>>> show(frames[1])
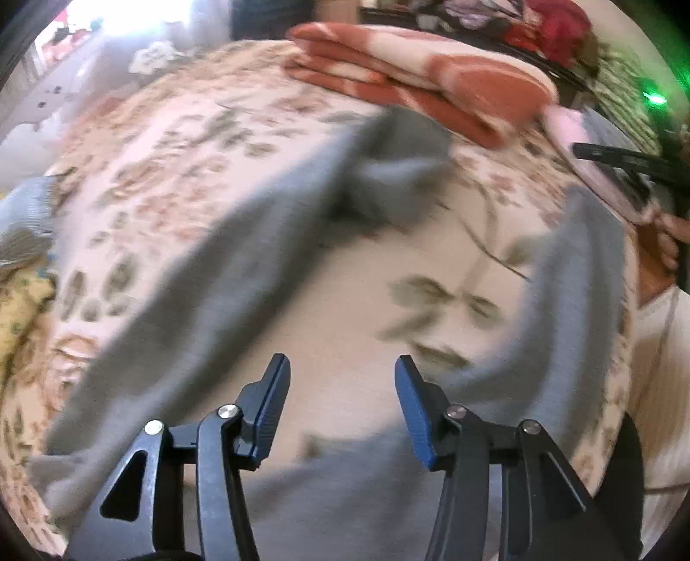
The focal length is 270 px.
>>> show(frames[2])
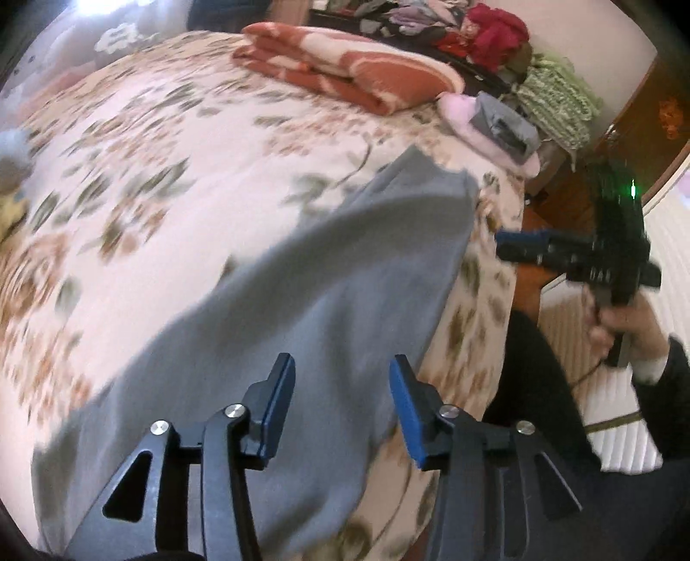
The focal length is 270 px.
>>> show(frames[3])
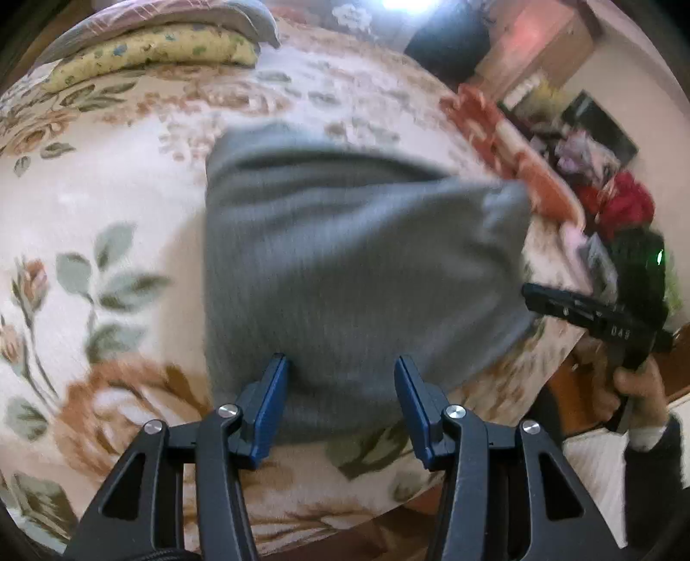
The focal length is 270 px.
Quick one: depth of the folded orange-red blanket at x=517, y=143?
roughly 19.3 in

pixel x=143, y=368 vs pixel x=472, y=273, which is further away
pixel x=472, y=273

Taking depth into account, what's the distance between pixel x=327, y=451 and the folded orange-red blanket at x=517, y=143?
roughly 29.4 in

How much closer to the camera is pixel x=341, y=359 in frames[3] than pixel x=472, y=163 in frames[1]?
5.4 in

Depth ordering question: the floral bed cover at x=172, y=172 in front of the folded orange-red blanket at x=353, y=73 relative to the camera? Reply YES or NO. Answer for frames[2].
YES

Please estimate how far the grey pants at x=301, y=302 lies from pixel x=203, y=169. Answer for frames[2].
roughly 9.2 in

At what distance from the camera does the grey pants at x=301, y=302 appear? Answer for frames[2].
roughly 7.6 in

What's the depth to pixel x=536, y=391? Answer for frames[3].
roughly 10.9 in

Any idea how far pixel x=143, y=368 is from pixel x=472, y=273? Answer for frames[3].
roughly 9.3 in

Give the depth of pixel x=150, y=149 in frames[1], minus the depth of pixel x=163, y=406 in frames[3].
9.5 in

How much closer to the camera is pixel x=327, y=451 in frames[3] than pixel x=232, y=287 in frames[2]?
1.1 in

